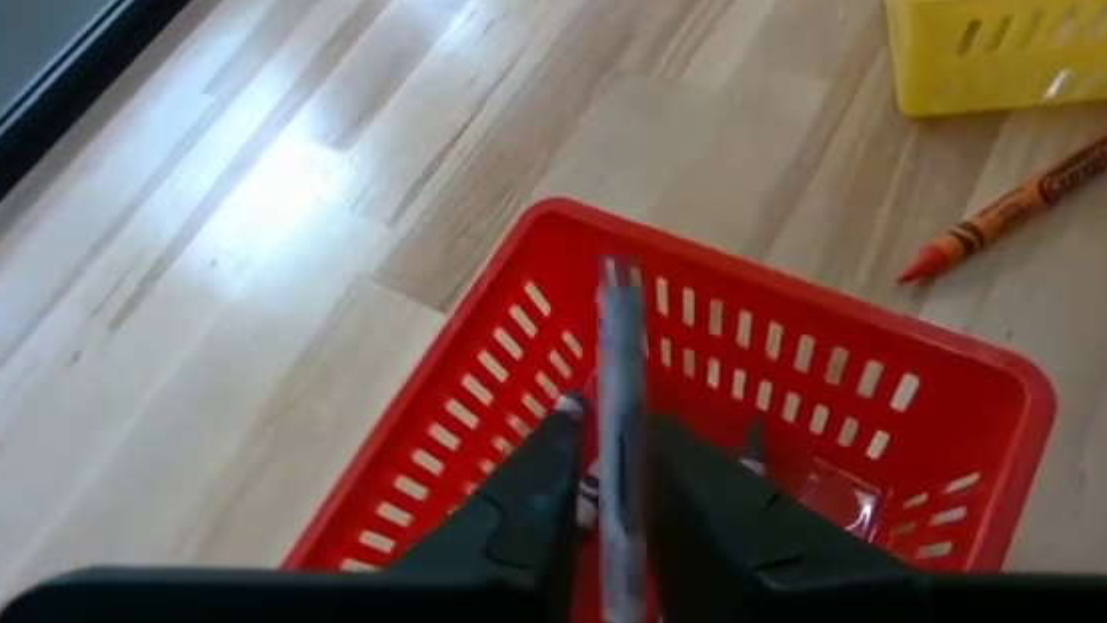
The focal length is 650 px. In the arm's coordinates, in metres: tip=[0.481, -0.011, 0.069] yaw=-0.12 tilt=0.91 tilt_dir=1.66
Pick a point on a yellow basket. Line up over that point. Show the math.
Yellow basket: at (1063, 35)
Going straight down, the gripper lands at: (668, 542)
Gap right in the picture ≈ 0.118 m
Gap up in the picture ≈ 0.110 m
Picture right, in the arm's axes = (cos(yaw), sin(yaw)) = (cos(-0.12), sin(-0.12)) = (0.993, -0.120)
Picture up, in the arm's axes = (-sin(yaw), cos(yaw)) = (0.120, 0.993)
Move = gap right * picture right + gap up * picture up = 0.118 * (0.993, -0.120) + 0.110 * (0.120, 0.993) = (0.130, 0.095) m
Target = tip + move = (0.481, -0.011) + (0.130, 0.095) = (0.611, 0.084) m
Length of the move = sqrt(0.130^2 + 0.095^2) = 0.161 m
Lined up to begin with (within 0.02 m)? 0.161 >= 0.02, so no
